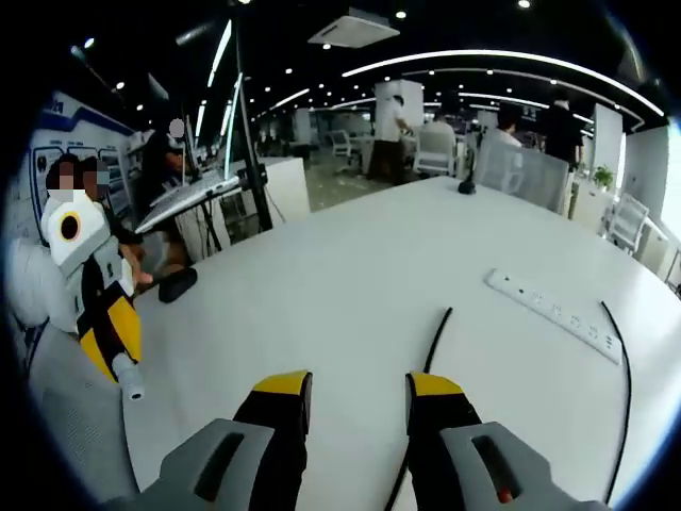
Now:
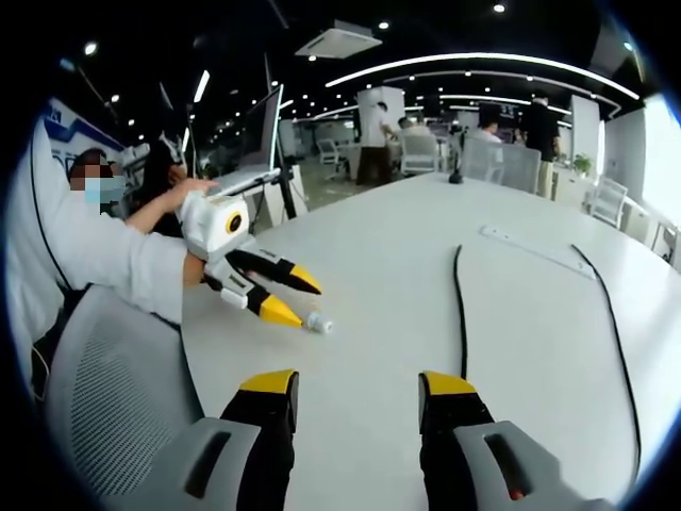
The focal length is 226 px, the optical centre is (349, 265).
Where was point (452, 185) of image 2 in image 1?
[463, 196]
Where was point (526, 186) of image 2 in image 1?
[544, 199]
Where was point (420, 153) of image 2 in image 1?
[435, 151]
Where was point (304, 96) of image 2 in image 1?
[321, 85]
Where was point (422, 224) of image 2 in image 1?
[409, 257]
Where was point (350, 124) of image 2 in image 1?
[367, 116]
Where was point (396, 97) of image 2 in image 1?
[414, 91]
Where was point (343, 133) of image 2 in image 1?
[360, 125]
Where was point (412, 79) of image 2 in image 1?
[431, 74]
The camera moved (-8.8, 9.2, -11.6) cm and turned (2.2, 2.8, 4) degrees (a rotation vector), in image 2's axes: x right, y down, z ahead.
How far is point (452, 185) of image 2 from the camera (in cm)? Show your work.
Match in image 1: (463, 196)
Lens distortion: too large to triangulate
Depth by eye ≈ 79.7 cm
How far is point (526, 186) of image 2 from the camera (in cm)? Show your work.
Match in image 1: (544, 199)
Lens distortion: too large to triangulate
Depth by eye ≈ 76.6 cm
